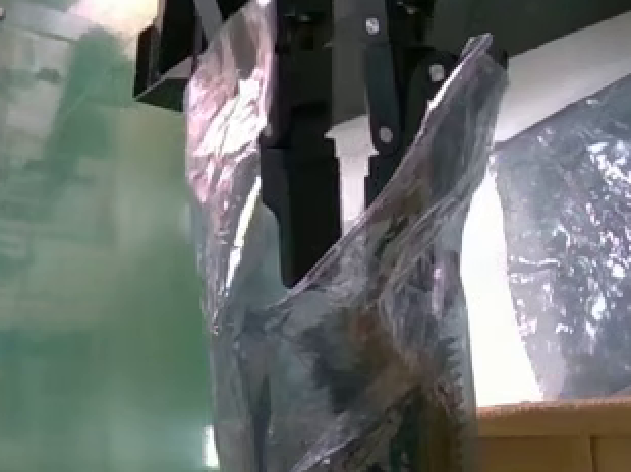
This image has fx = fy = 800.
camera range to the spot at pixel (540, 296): 47.5 cm.
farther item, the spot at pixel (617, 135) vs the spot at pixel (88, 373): The spot at pixel (88, 373).
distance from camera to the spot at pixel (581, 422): 38.3 cm.
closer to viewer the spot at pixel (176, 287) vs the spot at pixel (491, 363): The spot at pixel (491, 363).
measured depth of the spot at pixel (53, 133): 372.7 cm.
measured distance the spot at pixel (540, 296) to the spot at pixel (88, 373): 273.2 cm.
